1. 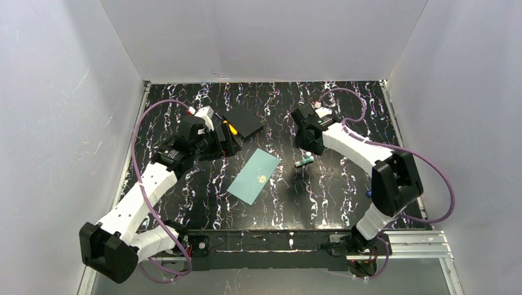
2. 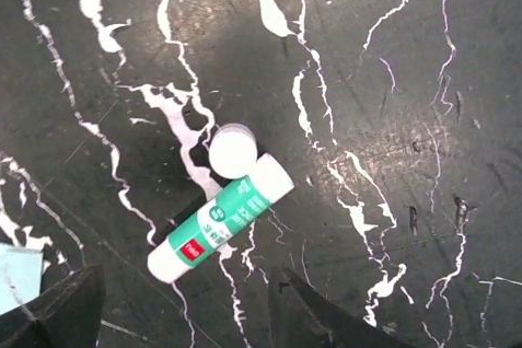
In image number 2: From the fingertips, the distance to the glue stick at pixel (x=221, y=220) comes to 0.062 metres.
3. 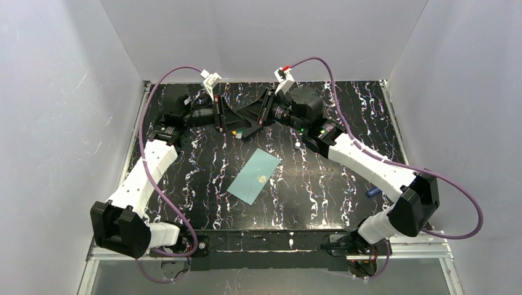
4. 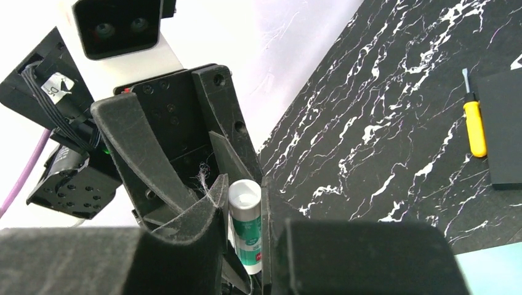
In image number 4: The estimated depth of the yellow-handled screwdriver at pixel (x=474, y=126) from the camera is 0.365 metres.
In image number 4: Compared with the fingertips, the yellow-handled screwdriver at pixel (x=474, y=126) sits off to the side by 0.304 metres right.
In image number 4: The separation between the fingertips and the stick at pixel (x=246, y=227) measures 0.025 metres.
